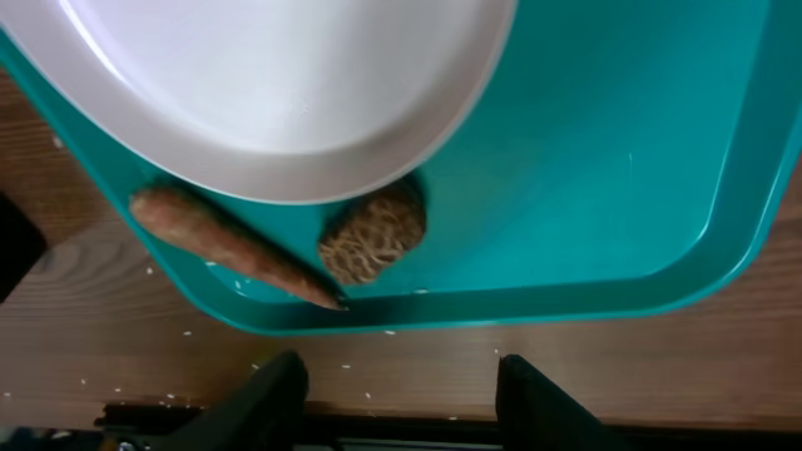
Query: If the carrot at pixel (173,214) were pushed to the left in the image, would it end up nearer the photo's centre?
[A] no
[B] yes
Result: [A]
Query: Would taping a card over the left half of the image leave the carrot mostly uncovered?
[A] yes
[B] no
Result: [B]
